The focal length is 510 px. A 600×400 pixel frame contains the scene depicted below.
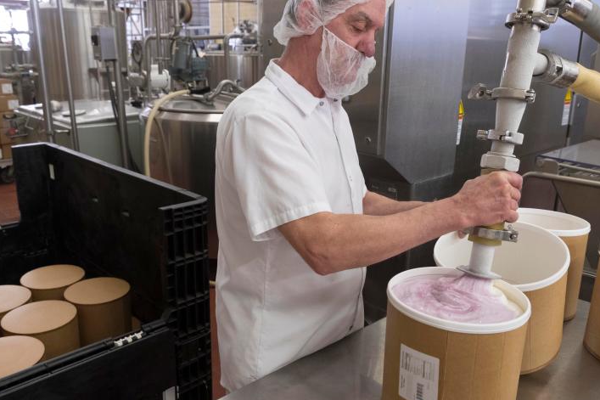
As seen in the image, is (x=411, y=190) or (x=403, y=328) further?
(x=411, y=190)

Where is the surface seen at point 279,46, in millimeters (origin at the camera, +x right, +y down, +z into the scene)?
(-79, -596, 1970)

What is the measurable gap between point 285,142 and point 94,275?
3.73ft

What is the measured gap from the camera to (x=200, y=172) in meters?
2.92

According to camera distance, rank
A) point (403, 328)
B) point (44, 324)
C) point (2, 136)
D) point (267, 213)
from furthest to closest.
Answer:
point (2, 136)
point (44, 324)
point (267, 213)
point (403, 328)

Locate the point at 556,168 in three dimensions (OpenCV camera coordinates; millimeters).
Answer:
(842, -103, 1681)

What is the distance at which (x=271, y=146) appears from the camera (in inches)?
34.9

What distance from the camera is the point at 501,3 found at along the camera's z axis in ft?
6.42

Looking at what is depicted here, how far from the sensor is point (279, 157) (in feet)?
2.89

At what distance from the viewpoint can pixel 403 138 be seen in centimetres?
173

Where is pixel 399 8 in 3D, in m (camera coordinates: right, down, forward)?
(0.30, -0.58, 1.56)

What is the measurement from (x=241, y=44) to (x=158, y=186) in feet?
17.9

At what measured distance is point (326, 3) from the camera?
3.35ft

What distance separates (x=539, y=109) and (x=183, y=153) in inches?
73.7

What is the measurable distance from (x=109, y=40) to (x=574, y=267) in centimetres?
259

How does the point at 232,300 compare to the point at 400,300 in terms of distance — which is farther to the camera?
the point at 232,300

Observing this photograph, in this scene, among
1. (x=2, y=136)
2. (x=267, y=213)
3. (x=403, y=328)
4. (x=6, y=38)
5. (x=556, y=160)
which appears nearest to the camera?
(x=403, y=328)

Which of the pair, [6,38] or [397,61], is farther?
[6,38]

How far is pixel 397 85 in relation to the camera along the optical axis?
1.64 metres

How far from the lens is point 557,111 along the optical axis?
2.50m

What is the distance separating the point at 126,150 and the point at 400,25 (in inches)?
80.1

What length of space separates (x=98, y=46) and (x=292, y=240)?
2355 mm

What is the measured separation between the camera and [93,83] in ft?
16.1
